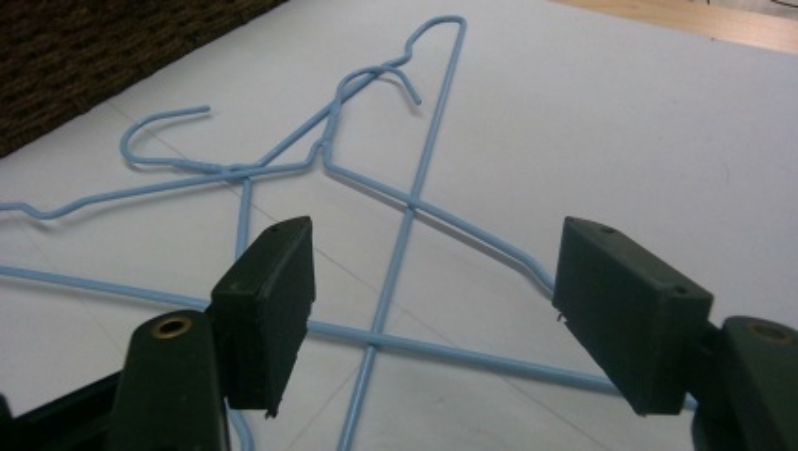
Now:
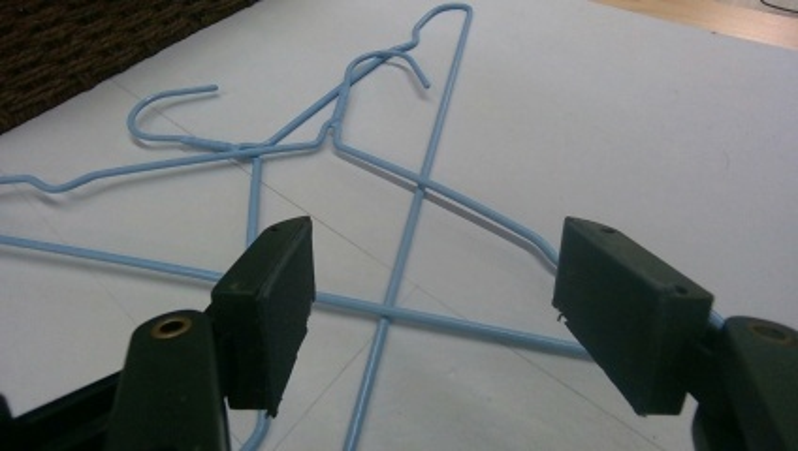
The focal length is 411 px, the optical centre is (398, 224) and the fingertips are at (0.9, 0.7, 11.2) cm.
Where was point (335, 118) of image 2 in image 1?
[325, 137]
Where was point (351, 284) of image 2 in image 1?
[338, 310]
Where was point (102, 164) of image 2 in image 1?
[95, 189]
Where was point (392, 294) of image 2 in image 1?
[380, 320]
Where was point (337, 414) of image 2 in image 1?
[322, 448]
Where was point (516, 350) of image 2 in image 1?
[507, 378]
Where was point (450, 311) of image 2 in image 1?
[440, 337]
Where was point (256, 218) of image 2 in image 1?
[245, 242]
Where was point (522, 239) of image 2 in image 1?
[513, 260]
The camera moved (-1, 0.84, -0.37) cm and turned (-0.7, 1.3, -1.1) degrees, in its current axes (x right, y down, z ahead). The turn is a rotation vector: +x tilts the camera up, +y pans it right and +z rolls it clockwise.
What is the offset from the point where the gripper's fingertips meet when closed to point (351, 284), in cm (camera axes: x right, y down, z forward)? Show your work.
Match in image 1: (338, 310)
Lens distortion: small
Corrected for the turn = (338, 310) rotated by (0.7, -1.3, 1.1) degrees = (327, 304)
Disparity in x = 327 - 351 = -24 px
Pixels from centre = 327 - 398 = -71 px
Depth = (focal length × move right - pixels from centre × move ahead) / disparity = (411 × (-1) - (-71) × (-0.37)) / (-24) = (-411 - 26.27) / (-24) = -437.27 / (-24) = 18.2 cm
Right of the camera = (x - centre x) × depth / focal length = (351 - 398) × 18.2 / 411 = -2.1 cm
Down from the camera = (y - centre y) × depth / focal length = (284 - 224) × 18.2 / 411 = 2.7 cm
Offset = (right, down, depth) - fingertips = (-2.1, 2.7, 18.2) - (0.9, 0.7, 11.2) = (-3.0, 2.0, 7.0) cm
Would the fingertips close on that exact spot? no
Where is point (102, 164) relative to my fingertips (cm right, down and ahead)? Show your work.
Match in image 1: (95, 189)
Lens distortion: small
Corrected for the turn = (95, 189) rotated by (0.7, -1.3, 1.1) degrees = (81, 177)
Disparity in x = 81 - 102 = -21 px
Pixels from centre = 81 - 398 = -317 px
Depth = (focal length × move right - pixels from centre × move ahead) / disparity = (411 × (-1) - (-317) × (-0.37)) / (-21) = (-411 - 117.29) / (-21) = -528.29 / (-21) = 25.2 cm
Right of the camera ≈ -18.4 cm
Down from the camera ≈ -3.7 cm
Offset = (right, down, depth) - fingertips = (-18.4, -3.7, 25.2) - (0.9, 0.7, 11.2) = (-19.3, -4.4, 14.0) cm
Would the fingertips close on that exact spot? no
